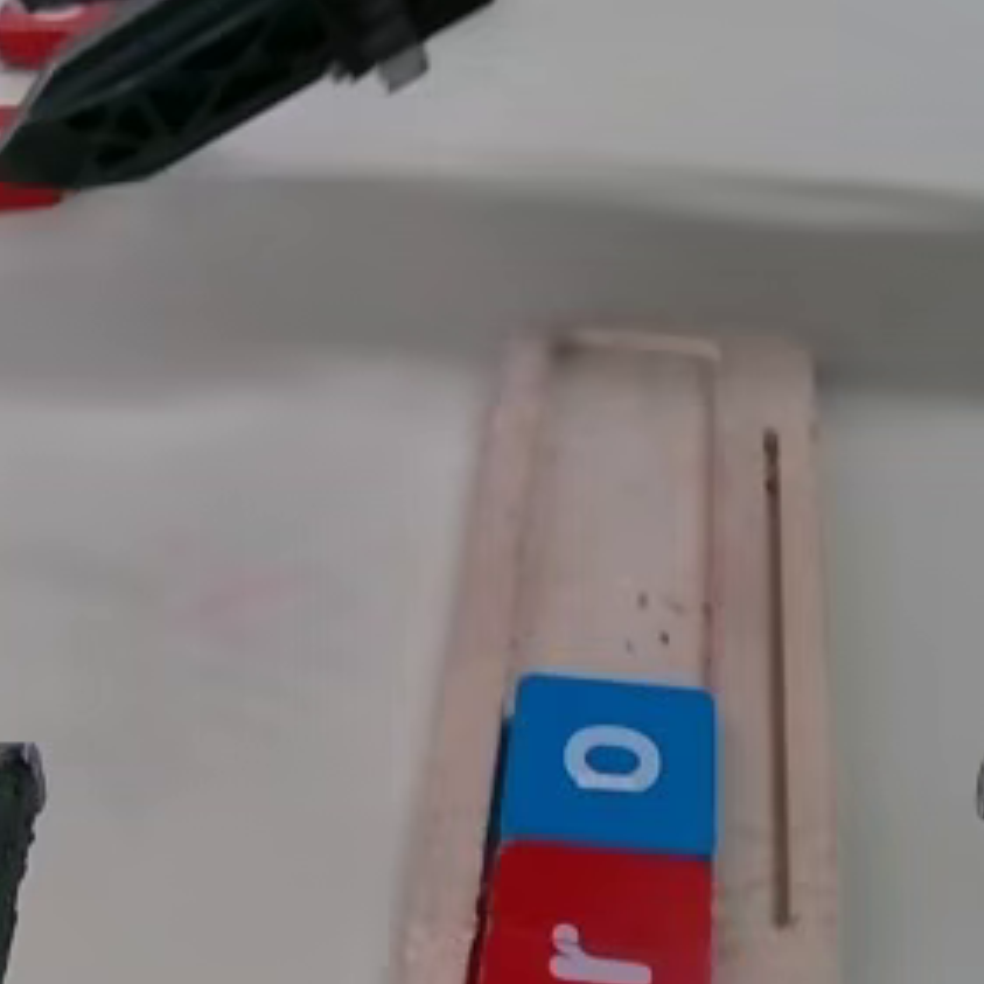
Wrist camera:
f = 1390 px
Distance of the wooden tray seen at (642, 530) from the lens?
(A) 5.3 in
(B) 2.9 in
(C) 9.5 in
C

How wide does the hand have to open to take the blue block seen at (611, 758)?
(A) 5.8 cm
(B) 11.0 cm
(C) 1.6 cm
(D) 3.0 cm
D

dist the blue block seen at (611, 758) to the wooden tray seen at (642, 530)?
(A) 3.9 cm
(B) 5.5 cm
B

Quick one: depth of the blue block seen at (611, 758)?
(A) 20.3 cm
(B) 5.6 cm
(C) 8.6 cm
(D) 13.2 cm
A

